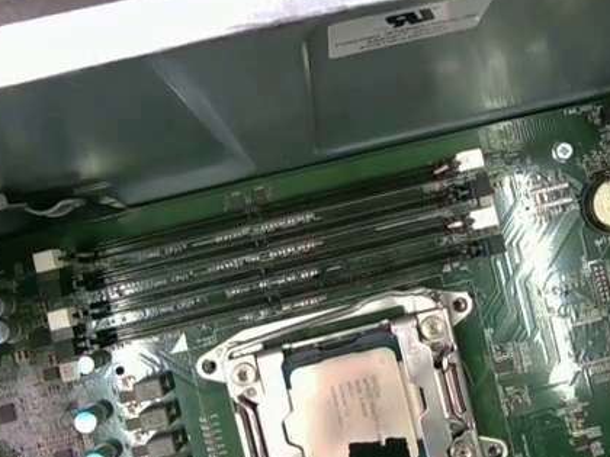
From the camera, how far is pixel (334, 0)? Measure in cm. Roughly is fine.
The camera is 7 centimetres from pixel (334, 0).
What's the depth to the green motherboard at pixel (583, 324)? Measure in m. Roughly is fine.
About 0.21 metres.
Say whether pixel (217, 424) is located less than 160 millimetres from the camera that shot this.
no
